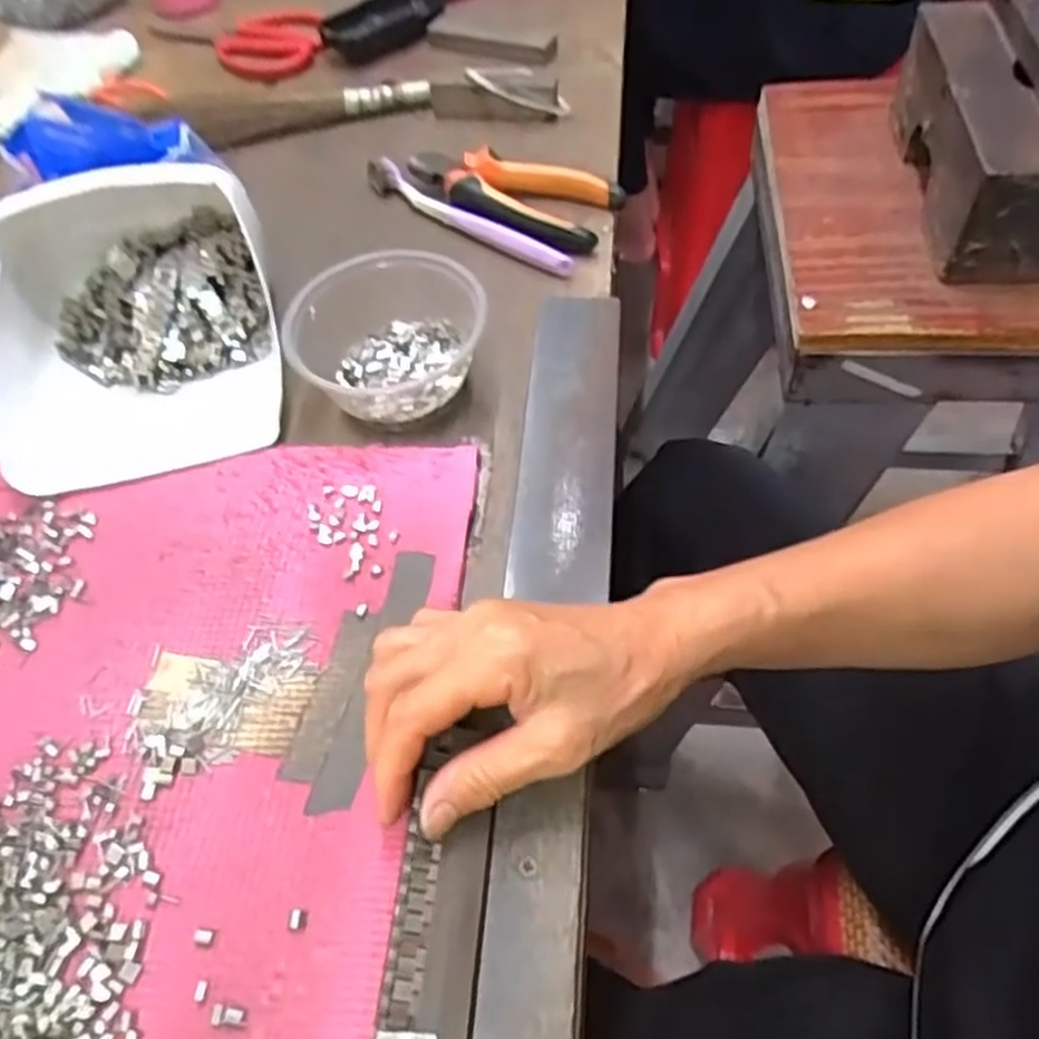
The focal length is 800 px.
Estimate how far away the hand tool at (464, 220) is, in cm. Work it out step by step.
Opposite edges: (366, 167), (569, 277)
Actual span across the line of sight ~ 15.4 cm
Apparent span = sqrt((569 - 366)**2 + (277 - 167)**2) = 231 px
Depth = focal length * actual span / apparent span = 800 * 15.4 / 231 = 53.3 cm
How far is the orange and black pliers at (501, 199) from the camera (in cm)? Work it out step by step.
Opposite edges: (407, 158), (598, 242)
Actual span across the line of sight ~ 14.0 cm
Apparent span = sqrt((598 - 407)**2 + (242 - 158)**2) = 209 px
Depth = focal length * actual span / apparent span = 800 * 14.0 / 209 = 53.6 cm
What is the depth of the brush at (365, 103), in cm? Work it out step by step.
Opposite edges: (143, 111), (549, 118)
Actual span across the line of sight ~ 31.2 cm
Apparent span = sqrt((549 - 143)**2 + (118 - 111)**2) = 406 px
Depth = focal length * actual span / apparent span = 800 * 31.2 / 406 = 61.5 cm
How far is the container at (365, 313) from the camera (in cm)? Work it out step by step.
Opposite edges: (281, 326), (485, 326)
Actual span across the line of sight ~ 11.4 cm
Apparent span = 485 - 281 = 204 px
Depth = focal length * actual span / apparent span = 800 * 11.4 / 204 = 44.7 cm
